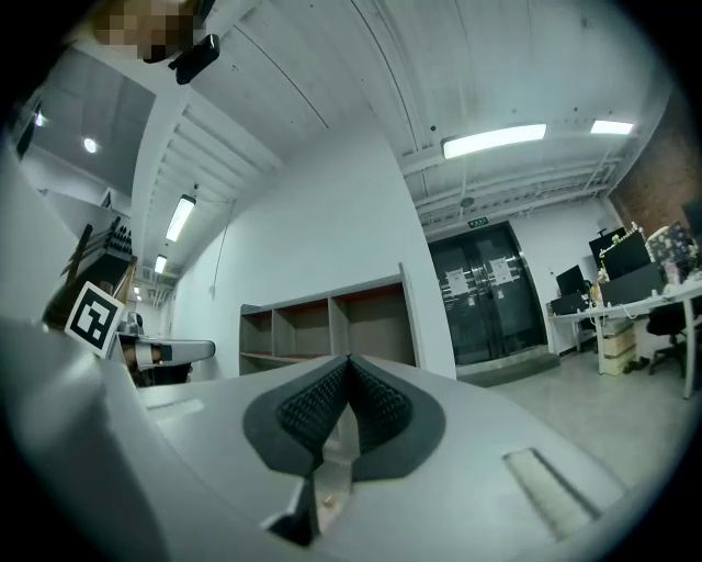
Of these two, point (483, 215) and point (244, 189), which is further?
point (483, 215)

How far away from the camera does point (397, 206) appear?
0.67 metres

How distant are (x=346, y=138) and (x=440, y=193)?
1.59 m

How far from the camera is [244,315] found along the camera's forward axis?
79.7 cm

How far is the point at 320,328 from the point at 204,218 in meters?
2.82

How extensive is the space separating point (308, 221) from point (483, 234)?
3.27 metres

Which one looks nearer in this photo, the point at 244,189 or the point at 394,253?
the point at 394,253

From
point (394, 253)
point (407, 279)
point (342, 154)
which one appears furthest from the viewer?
point (342, 154)

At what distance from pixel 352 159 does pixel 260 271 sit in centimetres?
93.3

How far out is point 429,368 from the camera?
463mm

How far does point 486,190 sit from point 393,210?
2.25m

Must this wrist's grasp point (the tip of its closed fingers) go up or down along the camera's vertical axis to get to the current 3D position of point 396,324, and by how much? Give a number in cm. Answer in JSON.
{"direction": "down", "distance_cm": 10.8}

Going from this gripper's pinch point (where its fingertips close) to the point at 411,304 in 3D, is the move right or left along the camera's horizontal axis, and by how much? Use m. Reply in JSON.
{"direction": "right", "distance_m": 0.169}

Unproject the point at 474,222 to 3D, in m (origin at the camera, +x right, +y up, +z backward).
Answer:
(1.869, 0.842, -2.150)

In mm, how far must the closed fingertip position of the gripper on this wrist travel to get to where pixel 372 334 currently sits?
500

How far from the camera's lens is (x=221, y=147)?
1163 millimetres

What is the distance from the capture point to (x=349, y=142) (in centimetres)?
98.2

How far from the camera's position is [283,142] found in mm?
1292

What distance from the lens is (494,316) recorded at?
2243 mm

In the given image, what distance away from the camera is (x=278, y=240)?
1.02m

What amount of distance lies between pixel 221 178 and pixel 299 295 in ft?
6.48

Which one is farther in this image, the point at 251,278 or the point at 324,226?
the point at 251,278

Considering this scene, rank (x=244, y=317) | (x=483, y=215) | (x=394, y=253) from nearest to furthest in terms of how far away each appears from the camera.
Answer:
(x=394, y=253) < (x=244, y=317) < (x=483, y=215)

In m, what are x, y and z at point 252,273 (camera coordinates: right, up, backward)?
(-0.706, 0.023, -1.071)

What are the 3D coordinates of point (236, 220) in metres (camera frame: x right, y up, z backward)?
(-1.287, 0.631, -1.567)

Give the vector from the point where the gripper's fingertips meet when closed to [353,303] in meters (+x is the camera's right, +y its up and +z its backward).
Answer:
(0.011, -0.050, -0.532)

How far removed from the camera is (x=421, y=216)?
2616 mm
